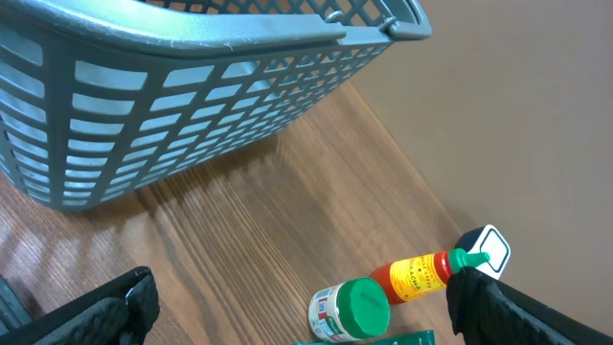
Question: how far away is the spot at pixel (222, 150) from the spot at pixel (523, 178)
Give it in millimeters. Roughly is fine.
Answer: About 656 mm apart.

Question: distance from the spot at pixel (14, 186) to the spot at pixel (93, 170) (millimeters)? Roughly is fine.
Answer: Best guess: 136 mm.

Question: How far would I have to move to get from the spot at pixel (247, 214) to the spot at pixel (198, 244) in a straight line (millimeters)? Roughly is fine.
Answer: I'd say 81 mm.

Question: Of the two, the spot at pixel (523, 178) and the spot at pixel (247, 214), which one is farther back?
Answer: My answer is the spot at pixel (523, 178).

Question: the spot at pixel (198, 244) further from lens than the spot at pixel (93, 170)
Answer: yes

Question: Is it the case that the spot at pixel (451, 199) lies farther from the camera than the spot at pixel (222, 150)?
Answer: yes

